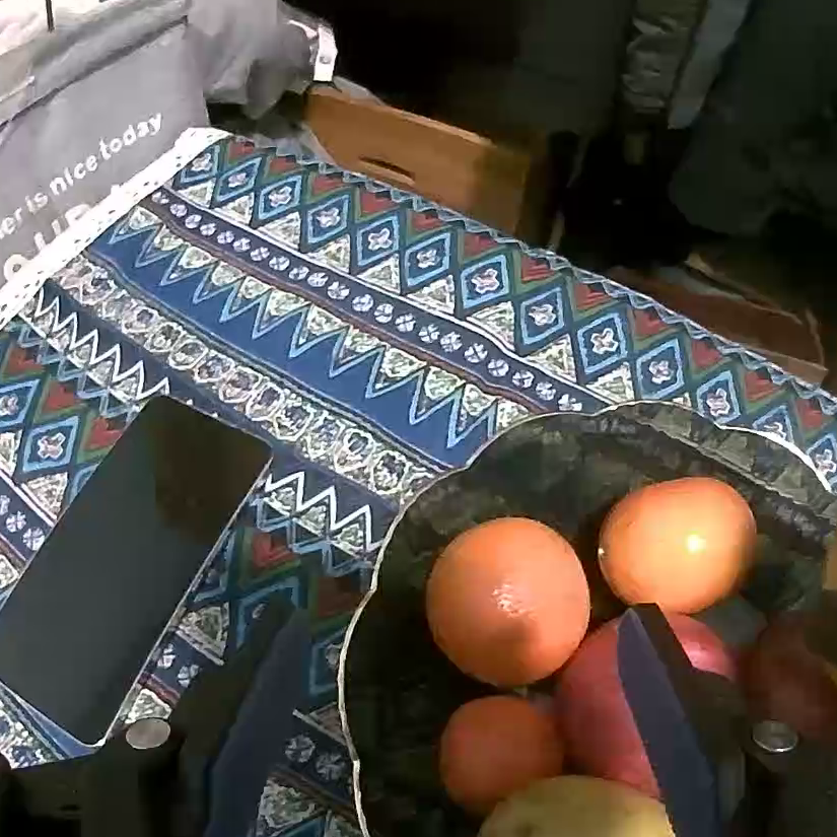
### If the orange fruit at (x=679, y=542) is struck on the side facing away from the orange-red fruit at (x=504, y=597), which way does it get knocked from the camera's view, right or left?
left

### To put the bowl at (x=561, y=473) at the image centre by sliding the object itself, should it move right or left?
left

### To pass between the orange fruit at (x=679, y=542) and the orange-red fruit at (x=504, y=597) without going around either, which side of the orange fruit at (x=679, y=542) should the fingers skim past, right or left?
left

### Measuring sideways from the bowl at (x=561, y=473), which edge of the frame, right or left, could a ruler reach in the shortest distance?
right

